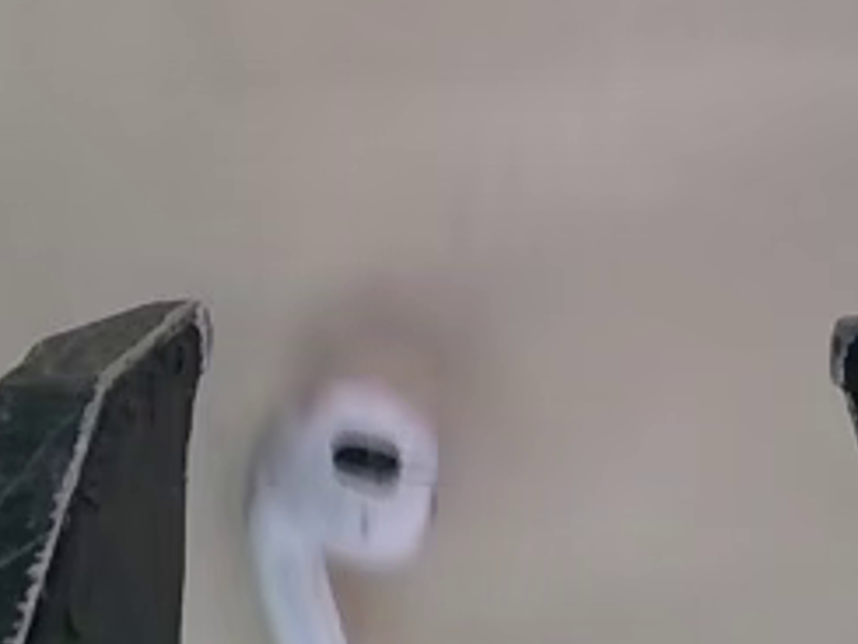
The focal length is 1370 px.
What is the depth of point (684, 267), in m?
0.120
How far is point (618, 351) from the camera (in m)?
0.121
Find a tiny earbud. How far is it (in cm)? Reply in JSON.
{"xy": [341, 491], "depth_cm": 12.1}
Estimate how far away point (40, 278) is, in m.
0.119
